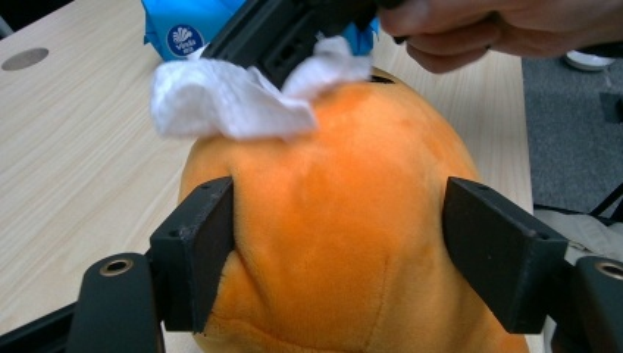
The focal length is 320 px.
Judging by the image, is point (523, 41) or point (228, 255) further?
point (523, 41)

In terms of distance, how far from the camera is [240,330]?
0.091 meters

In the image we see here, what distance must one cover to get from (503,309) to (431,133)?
51mm

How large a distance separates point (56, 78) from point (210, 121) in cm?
33.6

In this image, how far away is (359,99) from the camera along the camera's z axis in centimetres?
11.0

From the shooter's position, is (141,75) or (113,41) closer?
(141,75)

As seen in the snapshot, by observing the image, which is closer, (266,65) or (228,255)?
(228,255)

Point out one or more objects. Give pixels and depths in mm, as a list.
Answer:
- white tissue (235, 100): 100 mm

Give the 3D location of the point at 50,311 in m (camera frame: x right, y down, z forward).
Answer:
(-0.142, 0.073, 0.172)

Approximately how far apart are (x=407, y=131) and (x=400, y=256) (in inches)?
1.65

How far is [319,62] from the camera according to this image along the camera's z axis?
0.111 meters

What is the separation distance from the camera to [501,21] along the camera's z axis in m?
0.150

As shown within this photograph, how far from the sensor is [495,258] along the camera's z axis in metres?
0.074

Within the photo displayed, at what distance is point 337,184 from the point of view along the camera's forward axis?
9.8 cm

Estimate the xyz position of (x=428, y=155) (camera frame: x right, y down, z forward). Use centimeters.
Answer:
(3.4, -0.6, 9.4)

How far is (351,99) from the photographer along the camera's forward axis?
11.0cm

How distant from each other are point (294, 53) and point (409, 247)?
7.7cm

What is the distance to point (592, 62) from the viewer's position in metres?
1.172
